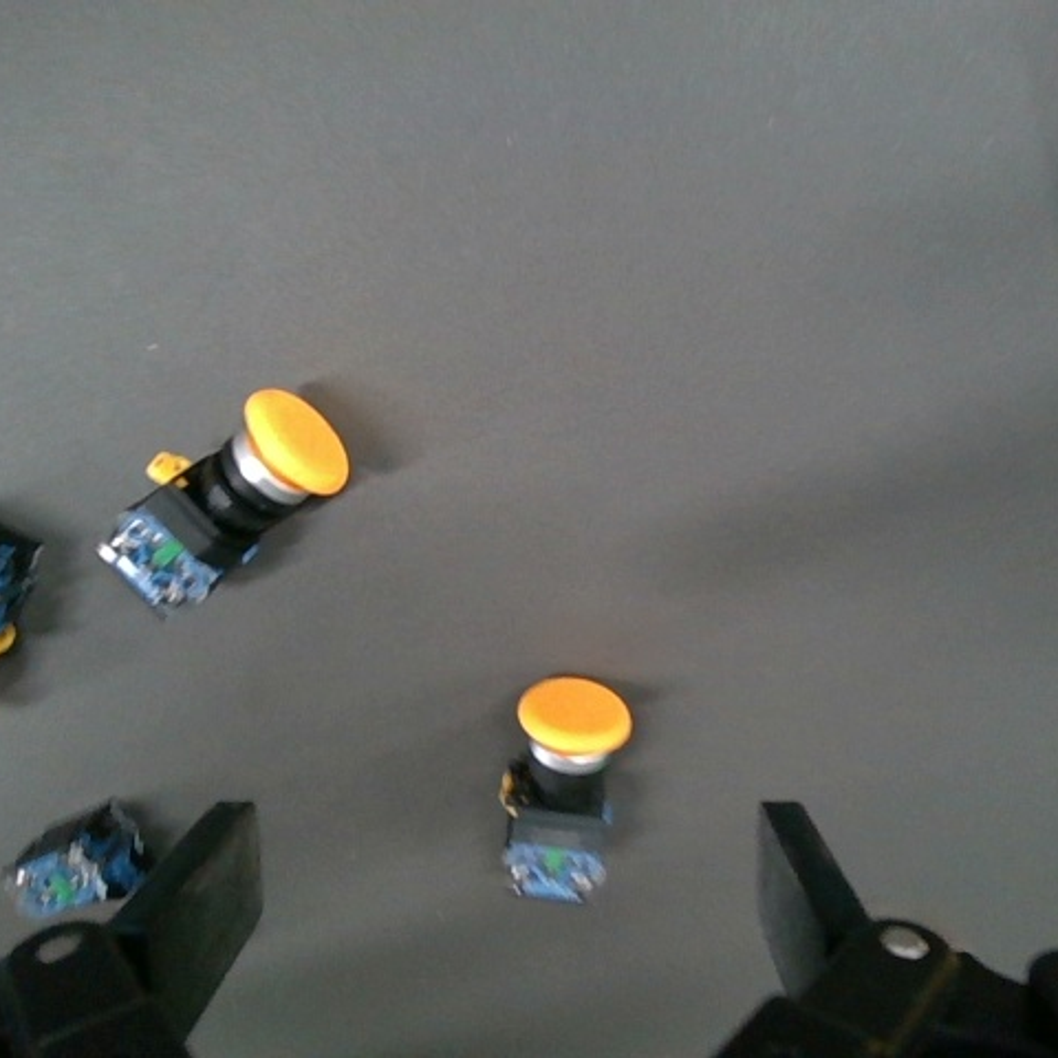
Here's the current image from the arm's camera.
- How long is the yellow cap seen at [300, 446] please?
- Approximately 1.5 inches.
